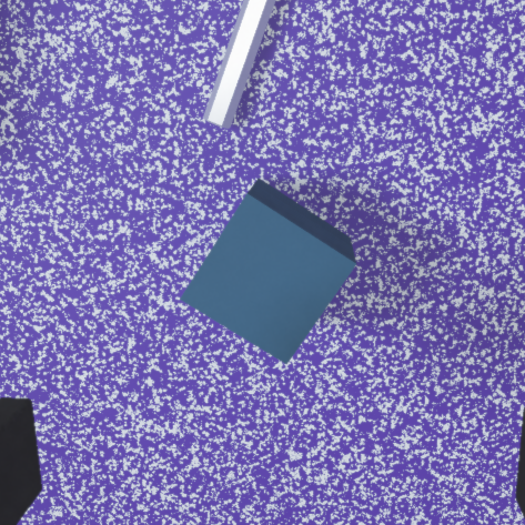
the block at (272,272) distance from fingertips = 5.6 centimetres
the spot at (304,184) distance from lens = 19.3 centimetres
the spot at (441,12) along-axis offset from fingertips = 8.7 centimetres
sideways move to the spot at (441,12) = 4.0 centimetres to the right
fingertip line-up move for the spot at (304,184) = 0.2 centimetres to the right, 3.6 centimetres up
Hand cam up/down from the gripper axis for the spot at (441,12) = Up
